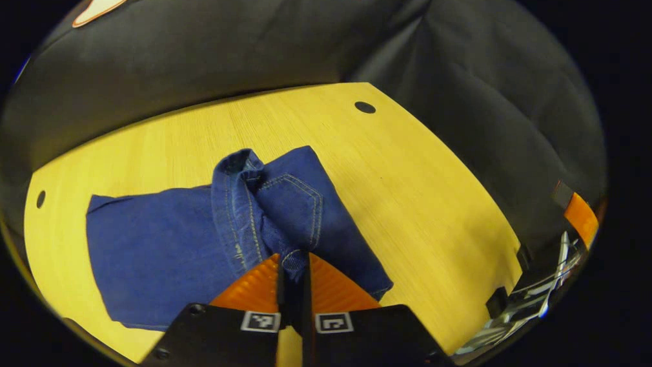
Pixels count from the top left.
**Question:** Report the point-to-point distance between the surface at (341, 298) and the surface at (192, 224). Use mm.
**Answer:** 168

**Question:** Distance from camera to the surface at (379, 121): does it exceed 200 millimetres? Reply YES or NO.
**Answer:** YES.

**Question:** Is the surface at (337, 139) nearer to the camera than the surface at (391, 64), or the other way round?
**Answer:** surface at (337, 139)

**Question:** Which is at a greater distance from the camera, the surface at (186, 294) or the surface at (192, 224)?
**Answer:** surface at (192, 224)

